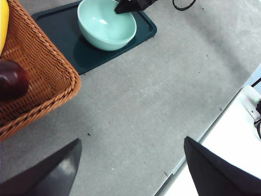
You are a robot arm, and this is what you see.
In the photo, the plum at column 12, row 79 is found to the left of the gripper.
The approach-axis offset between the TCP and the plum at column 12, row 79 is 5.7 in.
